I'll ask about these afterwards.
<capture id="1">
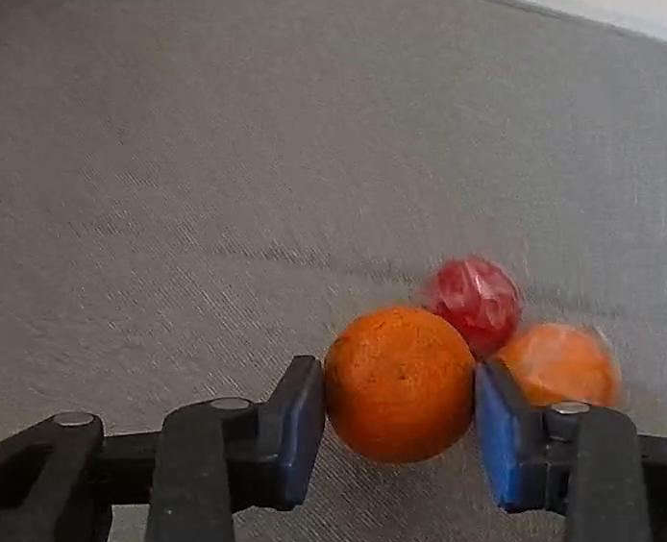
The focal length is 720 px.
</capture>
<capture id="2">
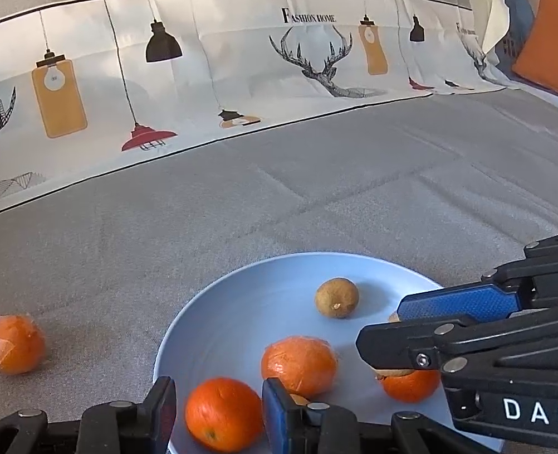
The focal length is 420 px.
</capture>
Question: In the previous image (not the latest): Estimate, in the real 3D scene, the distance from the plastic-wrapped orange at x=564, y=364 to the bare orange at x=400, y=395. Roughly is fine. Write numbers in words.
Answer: six centimetres

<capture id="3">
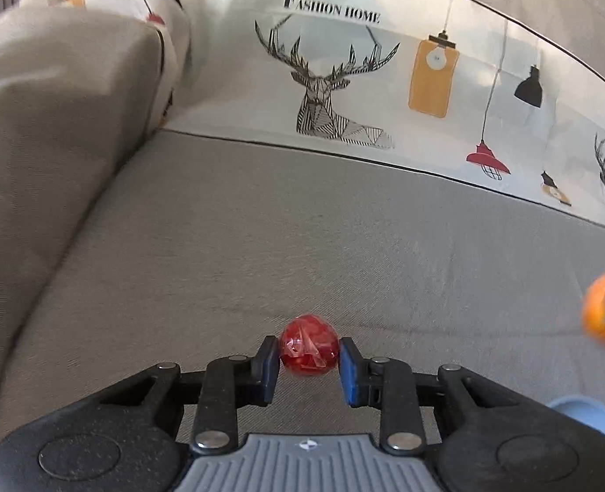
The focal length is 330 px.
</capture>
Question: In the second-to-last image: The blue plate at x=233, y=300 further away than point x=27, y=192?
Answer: no

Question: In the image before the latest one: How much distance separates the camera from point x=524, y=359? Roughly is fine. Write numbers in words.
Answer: nine centimetres

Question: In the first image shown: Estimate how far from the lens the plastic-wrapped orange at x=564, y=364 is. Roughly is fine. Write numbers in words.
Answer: eighteen centimetres

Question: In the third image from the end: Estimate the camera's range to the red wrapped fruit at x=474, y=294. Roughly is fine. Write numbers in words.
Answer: twenty-one centimetres

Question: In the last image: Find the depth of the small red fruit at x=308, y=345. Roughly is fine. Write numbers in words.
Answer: fourteen centimetres

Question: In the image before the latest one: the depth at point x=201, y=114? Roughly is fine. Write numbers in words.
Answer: sixty-one centimetres

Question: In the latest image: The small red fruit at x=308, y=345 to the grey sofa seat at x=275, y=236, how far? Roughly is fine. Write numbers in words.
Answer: fourteen centimetres

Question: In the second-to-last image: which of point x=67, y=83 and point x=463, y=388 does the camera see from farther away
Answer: point x=67, y=83

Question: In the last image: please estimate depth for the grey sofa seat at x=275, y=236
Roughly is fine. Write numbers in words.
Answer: twenty-six centimetres

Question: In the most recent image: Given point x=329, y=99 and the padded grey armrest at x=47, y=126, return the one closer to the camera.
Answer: the padded grey armrest at x=47, y=126

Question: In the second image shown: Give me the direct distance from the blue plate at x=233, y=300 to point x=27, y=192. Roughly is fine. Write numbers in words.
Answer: thirty-three centimetres

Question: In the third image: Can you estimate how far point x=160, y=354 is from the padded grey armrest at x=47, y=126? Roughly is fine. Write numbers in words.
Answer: sixteen centimetres

